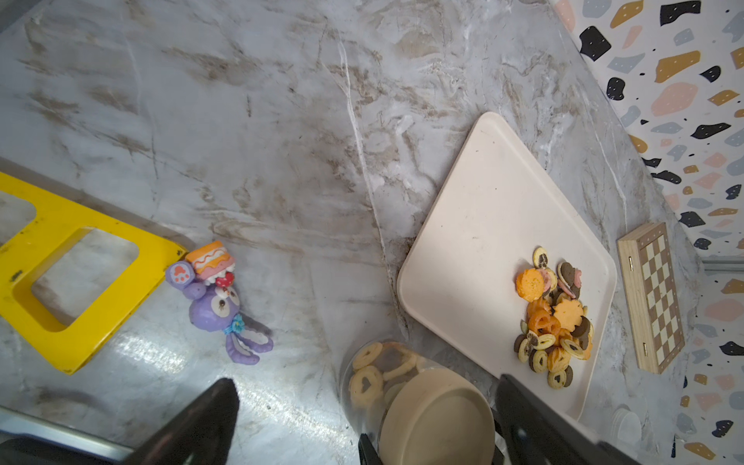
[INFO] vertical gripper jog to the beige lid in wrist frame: down 8 centimeters
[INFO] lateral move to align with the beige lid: right 4 centimeters
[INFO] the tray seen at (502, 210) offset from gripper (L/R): right 18 centimeters
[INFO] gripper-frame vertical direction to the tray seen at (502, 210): down
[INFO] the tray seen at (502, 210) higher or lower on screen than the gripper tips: higher
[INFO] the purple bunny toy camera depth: 18 centimeters
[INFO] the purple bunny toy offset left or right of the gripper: left 11 centimeters
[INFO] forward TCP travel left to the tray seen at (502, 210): 26 centimeters
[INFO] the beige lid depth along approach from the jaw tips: 3 centimeters
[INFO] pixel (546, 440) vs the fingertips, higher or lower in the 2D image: lower
